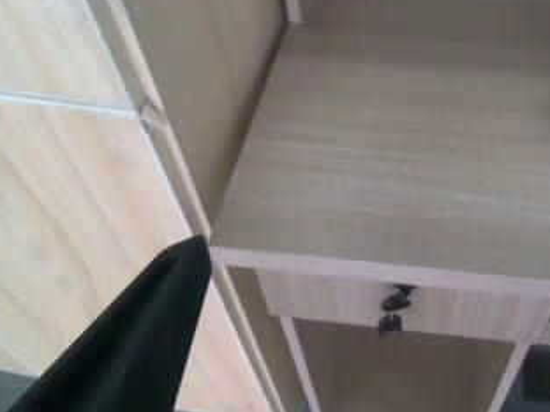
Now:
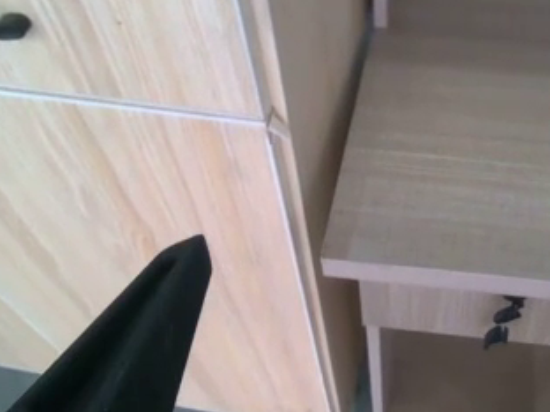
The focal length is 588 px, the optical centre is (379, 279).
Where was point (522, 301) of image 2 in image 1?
[411, 289]
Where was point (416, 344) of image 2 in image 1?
[363, 339]
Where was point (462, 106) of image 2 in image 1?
[365, 99]
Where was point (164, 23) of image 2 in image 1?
[21, 13]
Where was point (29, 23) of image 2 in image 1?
out of view
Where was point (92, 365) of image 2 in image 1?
on the gripper
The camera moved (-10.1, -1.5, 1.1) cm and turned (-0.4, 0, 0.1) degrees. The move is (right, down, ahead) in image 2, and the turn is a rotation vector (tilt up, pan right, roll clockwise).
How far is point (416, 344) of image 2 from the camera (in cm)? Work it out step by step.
Match in image 1: (363, 339)
Lens distortion: small
With the camera's turn undone = (363, 339) rotated by (0.4, 0, -0.1) degrees = (363, 335)
Shift in x = 363 - 416 = -53 px
Pixels from centre = 363 - 379 = -16 px
Depth = (focal length * move right - pixels from centre * move ahead) / shift = (588 * (-10.1) - (-16) * 1.1) / (-53) = (-5938.8 - (-17.6)) / (-53) = -5921.2 / (-53) = 111.7 cm
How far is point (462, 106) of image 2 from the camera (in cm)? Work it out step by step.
Match in image 1: (365, 99)
Lens distortion: small
With the camera's turn undone = (365, 99) rotated by (0.4, 0, -0.1) degrees = (365, 95)
Shift in x = 365 - 462 = -97 px
Pixels from centre = 365 - 379 = -14 px
Depth = (focal length * move right - pixels from centre * move ahead) / shift = (588 * (-10.1) - (-14) * 1.1) / (-97) = (-5938.8 - (-15.4)) / (-97) = -5923.4 / (-97) = 61.1 cm
